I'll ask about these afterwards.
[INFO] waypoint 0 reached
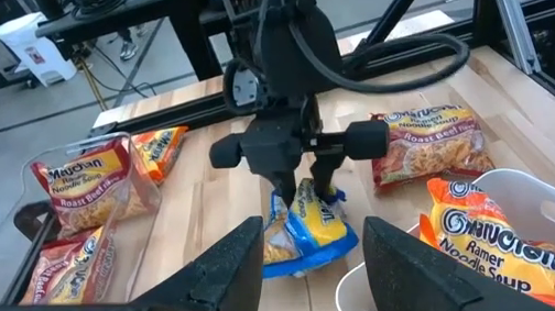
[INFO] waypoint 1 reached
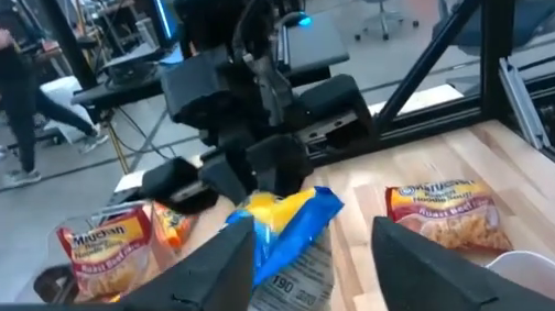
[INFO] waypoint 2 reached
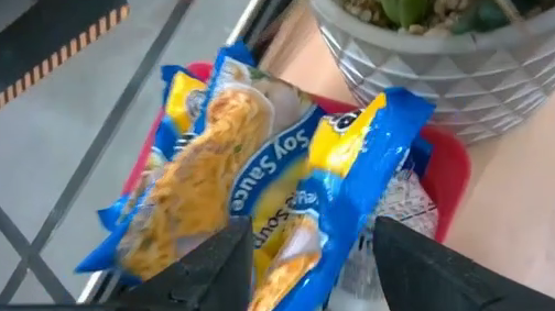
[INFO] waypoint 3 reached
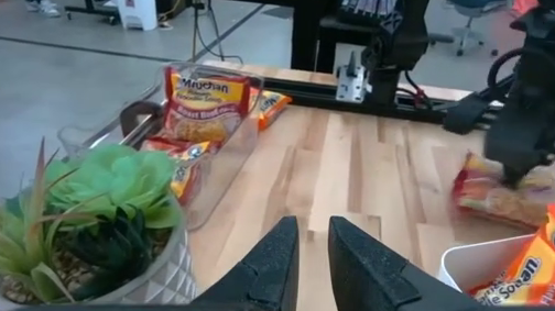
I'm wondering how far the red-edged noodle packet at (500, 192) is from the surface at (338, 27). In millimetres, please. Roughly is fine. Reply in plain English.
Estimated: 683 millimetres.
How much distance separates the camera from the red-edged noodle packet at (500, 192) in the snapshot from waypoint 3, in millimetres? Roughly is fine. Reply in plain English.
439 millimetres or so.
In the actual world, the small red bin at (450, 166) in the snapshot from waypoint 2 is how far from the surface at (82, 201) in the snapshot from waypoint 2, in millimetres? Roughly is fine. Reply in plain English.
roughly 1679 millimetres
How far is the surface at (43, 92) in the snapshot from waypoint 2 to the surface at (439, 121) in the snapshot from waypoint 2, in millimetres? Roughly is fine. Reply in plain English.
approx 2128 millimetres
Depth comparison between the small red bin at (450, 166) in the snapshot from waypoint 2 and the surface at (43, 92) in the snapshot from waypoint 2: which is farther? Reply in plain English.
The surface at (43, 92) in the snapshot from waypoint 2 is farther.
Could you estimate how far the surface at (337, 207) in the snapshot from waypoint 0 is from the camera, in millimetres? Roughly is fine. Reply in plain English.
370 millimetres or so.
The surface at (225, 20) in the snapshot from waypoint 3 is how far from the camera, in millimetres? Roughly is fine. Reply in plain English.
4132 millimetres from the camera.
